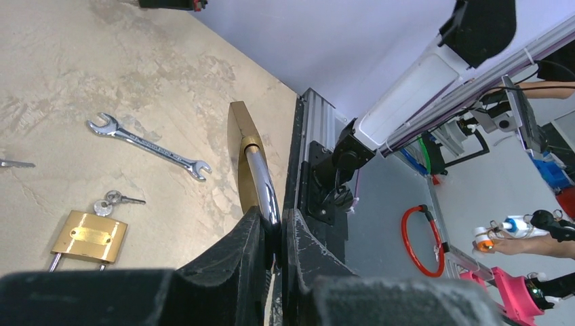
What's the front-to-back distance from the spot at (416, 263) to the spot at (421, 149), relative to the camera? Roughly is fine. Roughly 0.40 m.
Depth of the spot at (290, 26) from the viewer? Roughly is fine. That's 0.69 m.
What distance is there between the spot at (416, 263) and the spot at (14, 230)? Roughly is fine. Somewhere around 0.74 m.
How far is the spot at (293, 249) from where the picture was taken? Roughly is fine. That's 0.09 m.
